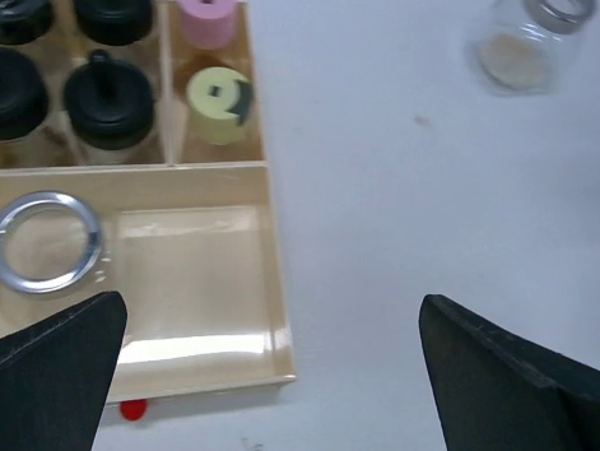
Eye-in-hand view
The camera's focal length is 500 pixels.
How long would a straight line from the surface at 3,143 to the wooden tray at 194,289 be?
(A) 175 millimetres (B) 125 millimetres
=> (A)
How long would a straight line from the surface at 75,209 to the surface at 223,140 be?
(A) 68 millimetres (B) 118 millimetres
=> (B)
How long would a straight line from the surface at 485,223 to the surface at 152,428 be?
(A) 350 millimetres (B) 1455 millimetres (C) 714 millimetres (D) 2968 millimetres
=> (A)
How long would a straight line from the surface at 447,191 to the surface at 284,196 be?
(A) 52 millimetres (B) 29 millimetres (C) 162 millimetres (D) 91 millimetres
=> (C)
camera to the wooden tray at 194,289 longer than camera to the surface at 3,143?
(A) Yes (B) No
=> (A)
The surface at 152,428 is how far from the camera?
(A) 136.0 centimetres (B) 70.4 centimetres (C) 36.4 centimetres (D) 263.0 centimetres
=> (C)
